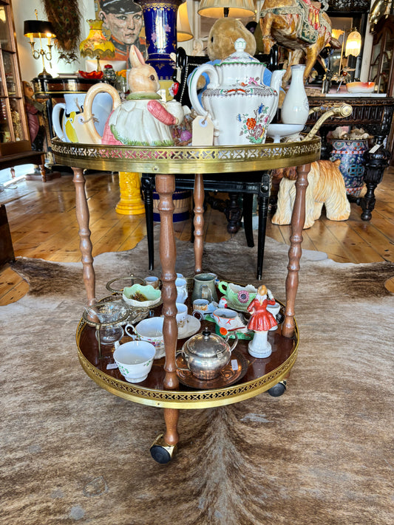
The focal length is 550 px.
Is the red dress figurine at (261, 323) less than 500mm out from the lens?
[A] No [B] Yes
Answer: [A] No
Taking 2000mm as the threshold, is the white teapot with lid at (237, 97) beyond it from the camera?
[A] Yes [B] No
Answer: [B] No
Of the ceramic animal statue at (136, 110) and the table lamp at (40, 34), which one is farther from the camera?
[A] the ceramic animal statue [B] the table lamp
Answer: [B] the table lamp
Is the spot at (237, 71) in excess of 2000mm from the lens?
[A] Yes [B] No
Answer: [B] No
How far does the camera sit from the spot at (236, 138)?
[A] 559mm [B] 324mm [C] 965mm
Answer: [C] 965mm
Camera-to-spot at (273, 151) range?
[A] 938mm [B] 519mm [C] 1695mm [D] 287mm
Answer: [A] 938mm
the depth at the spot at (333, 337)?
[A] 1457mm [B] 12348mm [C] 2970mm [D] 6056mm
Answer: [A] 1457mm
